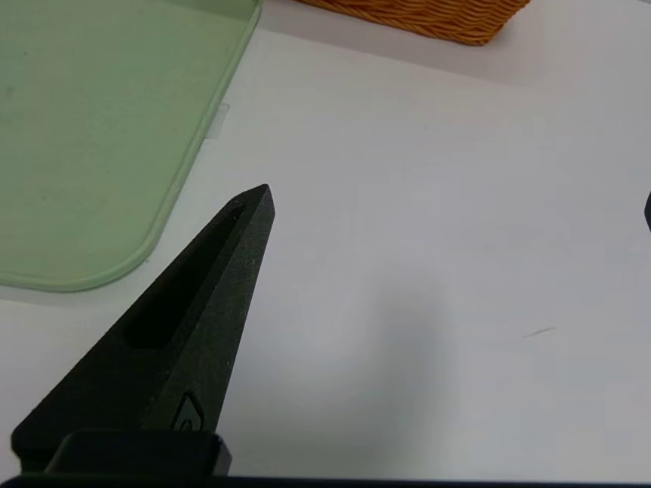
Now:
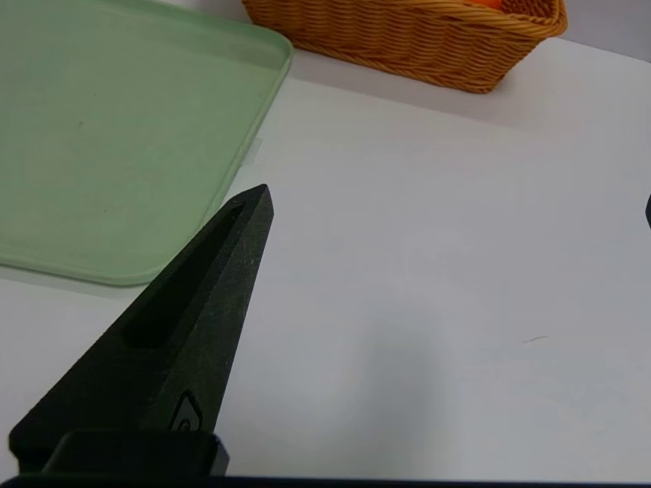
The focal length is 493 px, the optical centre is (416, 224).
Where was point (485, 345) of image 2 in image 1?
[485, 343]
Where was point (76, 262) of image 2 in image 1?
[11, 264]
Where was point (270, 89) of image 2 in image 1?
[237, 44]
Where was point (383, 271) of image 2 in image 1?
[371, 260]
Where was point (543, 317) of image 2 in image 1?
[548, 306]
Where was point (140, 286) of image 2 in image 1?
[90, 289]
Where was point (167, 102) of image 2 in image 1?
[115, 61]
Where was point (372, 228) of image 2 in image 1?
[357, 210]
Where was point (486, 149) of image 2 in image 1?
[484, 112]
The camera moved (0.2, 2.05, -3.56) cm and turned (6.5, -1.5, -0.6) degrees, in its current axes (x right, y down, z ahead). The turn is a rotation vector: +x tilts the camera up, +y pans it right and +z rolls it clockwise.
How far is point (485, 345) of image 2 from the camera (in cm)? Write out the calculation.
In image 1: (485, 343)
Lens distortion: small
Corrected for the turn = (485, 343) rotated by (-6.5, 1.5, 0.6) degrees = (499, 406)
Parallax in y = 406 - 345 = 61 px
Pixels from centre = 406 - 224 = 182 px
Depth = (focal length * move down - pixels from centre * move ahead) / parallax = (493 * 2.05 - 182 * (-3.56)) / 61 = (1010.65 - (-647.92)) / 61 = 1658.57 / 61 = 27.2 cm
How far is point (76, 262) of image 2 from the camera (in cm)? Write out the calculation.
In image 1: (11, 264)
Lens distortion: small
Corrected for the turn = (11, 264) rotated by (-6.5, 1.5, 0.6) degrees = (26, 315)
Parallax in y = 315 - 262 = 53 px
Pixels from centre = 315 - 224 = 91 px
Depth = (focal length * move down - pixels from centre * move ahead) / parallax = (493 * 2.05 - 91 * (-3.56)) / 53 = (1010.65 - (-323.96)) / 53 = 1334.61 / 53 = 25.2 cm
